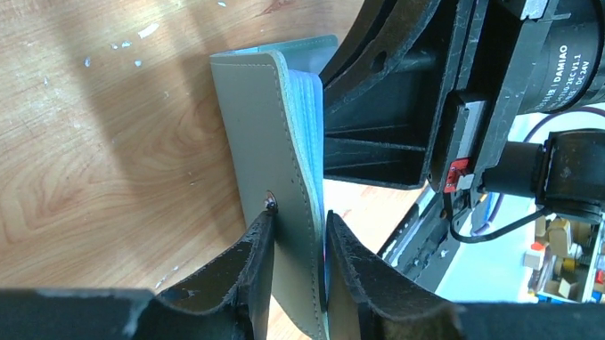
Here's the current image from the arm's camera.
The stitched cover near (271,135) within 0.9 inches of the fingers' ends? No.
